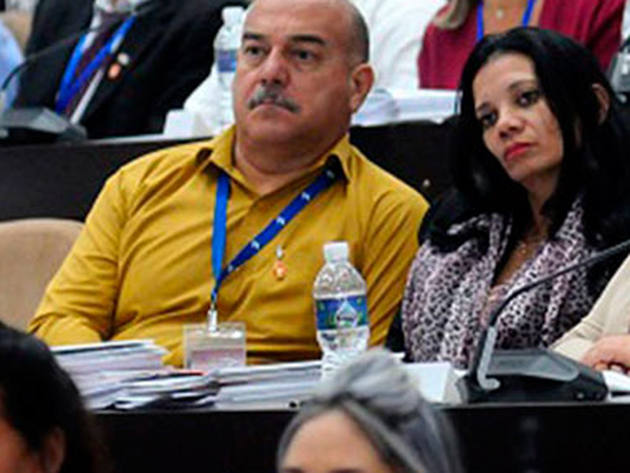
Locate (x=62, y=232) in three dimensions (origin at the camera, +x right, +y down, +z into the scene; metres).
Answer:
(-0.48, -0.01, 9.38)

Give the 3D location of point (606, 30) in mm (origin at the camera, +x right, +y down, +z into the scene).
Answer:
(614, -434, 10416)

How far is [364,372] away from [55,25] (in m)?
6.63

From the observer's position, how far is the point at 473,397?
6.94 metres

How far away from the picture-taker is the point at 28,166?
10.3 meters

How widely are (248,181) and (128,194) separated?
263 millimetres

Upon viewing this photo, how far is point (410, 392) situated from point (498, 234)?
2725mm

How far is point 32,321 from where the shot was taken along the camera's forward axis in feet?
29.4

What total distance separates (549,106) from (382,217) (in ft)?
2.15

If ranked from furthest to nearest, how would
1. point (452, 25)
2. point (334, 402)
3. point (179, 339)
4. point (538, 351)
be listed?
point (452, 25) > point (179, 339) > point (538, 351) > point (334, 402)

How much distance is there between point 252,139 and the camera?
29.1ft

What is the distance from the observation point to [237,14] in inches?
435

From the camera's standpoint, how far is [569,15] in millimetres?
10452

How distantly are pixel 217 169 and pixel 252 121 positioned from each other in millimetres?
229

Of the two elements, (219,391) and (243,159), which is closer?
(219,391)

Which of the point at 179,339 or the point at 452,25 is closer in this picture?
the point at 179,339

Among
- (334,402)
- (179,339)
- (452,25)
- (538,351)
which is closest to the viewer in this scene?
(334,402)

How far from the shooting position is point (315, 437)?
559cm

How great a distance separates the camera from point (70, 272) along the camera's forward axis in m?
9.00

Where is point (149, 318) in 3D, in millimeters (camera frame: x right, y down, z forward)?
(-299, 148, 8949)

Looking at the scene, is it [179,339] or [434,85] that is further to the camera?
[434,85]

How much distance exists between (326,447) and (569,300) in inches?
105

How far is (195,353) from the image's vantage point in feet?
26.6
